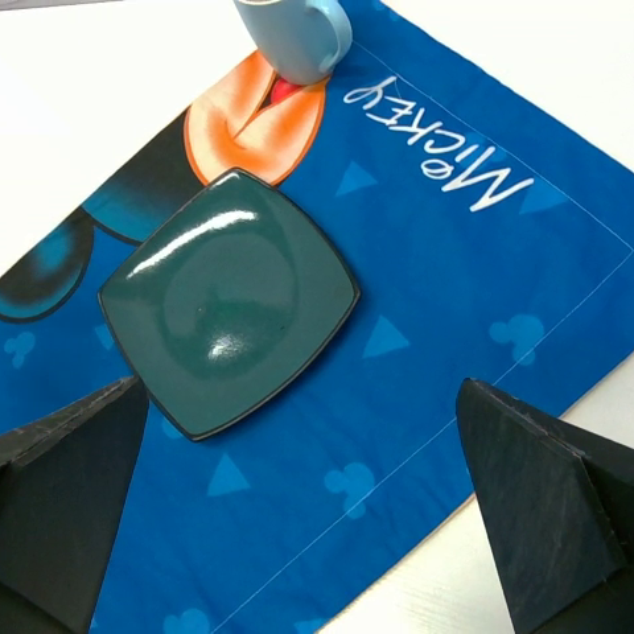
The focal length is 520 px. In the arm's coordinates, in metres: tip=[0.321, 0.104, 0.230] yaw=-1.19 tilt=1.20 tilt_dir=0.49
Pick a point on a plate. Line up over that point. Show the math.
Plate: at (226, 301)
Where the gripper would land: (397, 449)
Error right in the picture ≈ -0.126 m
Error up in the picture ≈ 0.116 m
Picture right, in the arm's axes = (cos(yaw), sin(yaw)) = (cos(-1.19), sin(-1.19)) = (0.372, -0.928)
Picture up, in the arm's axes = (-sin(yaw), cos(yaw)) = (0.928, 0.372)
Move = error right * picture right + error up * picture up = -0.126 * (0.372, -0.928) + 0.116 * (0.928, 0.372) = (0.061, 0.160) m
Goal = tip + move = (0.321, 0.104) + (0.061, 0.160) = (0.382, 0.264) m
Distance to move = sqrt(0.061^2 + 0.160^2) = 0.171 m
Lined up before the move (within 0.02 m)? 0.171 >= 0.02, so no
